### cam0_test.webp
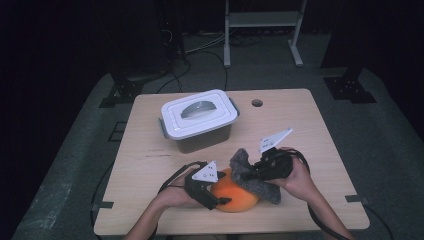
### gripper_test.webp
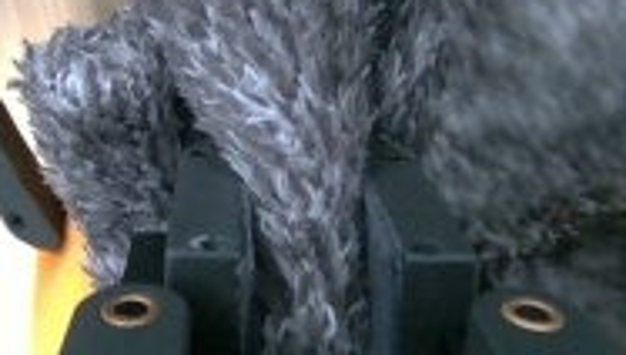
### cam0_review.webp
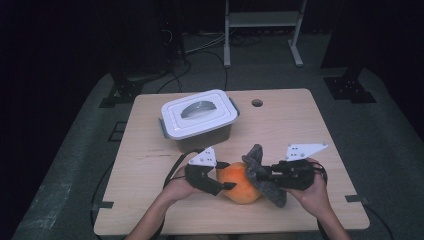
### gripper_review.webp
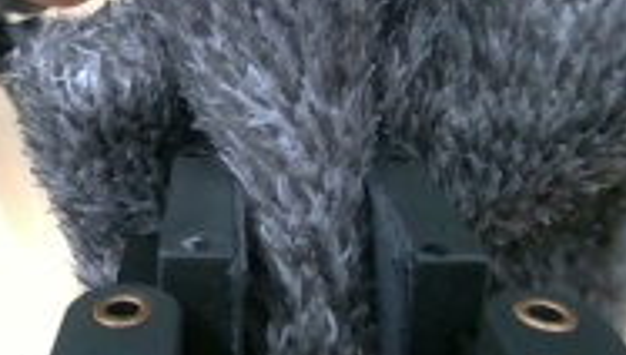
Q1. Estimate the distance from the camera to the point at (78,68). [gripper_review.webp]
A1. The camera is 0.077m from the point at (78,68).

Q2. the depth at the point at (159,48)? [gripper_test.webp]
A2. About 0.083m from the camera.

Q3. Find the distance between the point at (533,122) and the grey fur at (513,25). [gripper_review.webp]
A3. roughly 0.012m

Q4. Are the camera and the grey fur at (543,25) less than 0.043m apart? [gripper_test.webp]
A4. No

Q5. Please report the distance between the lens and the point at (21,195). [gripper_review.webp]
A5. Maybe 0.312m.

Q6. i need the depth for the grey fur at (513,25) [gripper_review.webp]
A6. Looks like 0.086m.

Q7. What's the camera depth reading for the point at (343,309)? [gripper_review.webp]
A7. Around 0.080m.

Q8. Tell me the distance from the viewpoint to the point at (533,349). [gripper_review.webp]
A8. 0.066m, roughly.

